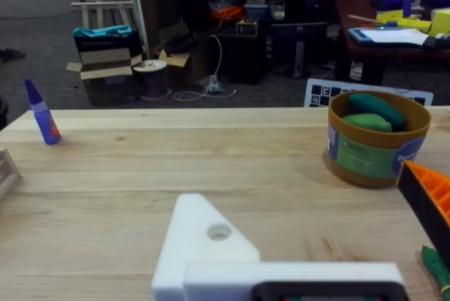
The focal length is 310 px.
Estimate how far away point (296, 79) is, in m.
3.485
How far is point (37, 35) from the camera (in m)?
5.150
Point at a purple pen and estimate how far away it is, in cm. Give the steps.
Position in the image: (42, 112)
Edge pixels: (27, 79), (54, 143)
Size in pixels = √((54 − 27)² + (143 − 79)²) = 69 px
True size ≈ 11.7 cm
Depth = focal length × true size / size in pixels = 310 × 11.7 / 69 = 52.6 cm
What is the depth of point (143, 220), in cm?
40.8
